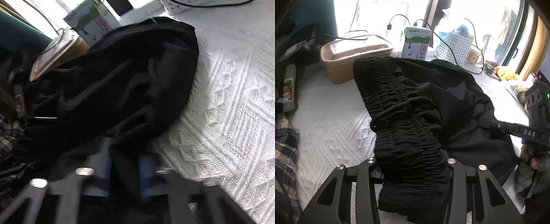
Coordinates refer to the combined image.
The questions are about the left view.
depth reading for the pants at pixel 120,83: 14.4cm
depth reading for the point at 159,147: 11.8cm
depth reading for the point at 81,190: 6.3cm
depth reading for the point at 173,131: 11.9cm
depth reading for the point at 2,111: 34.3cm
